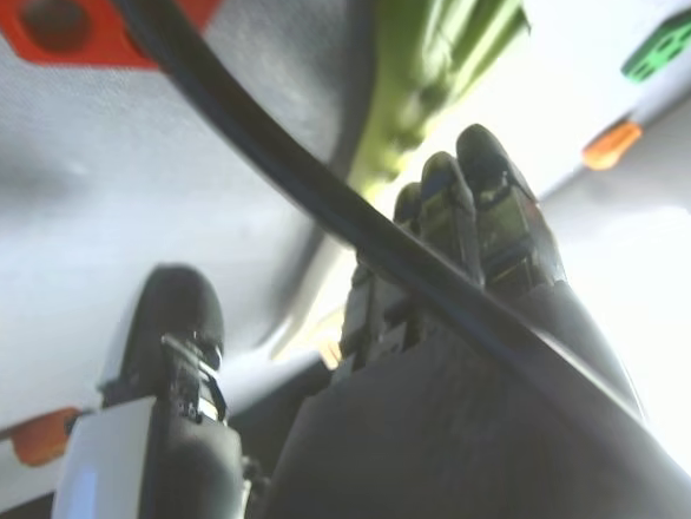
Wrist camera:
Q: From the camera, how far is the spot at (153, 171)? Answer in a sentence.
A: The spot at (153, 171) sits 13.6 centimetres from the camera.
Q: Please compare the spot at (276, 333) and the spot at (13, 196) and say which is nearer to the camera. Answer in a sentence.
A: Of the spot at (276, 333) and the spot at (13, 196), the one in front from the camera's view is the spot at (13, 196).
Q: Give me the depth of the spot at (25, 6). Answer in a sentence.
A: The range from the camera to the spot at (25, 6) is 7.8 centimetres.
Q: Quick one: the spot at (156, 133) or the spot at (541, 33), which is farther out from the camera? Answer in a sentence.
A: Of the pair the spot at (541, 33) and the spot at (156, 133), the one farther out is the spot at (541, 33).
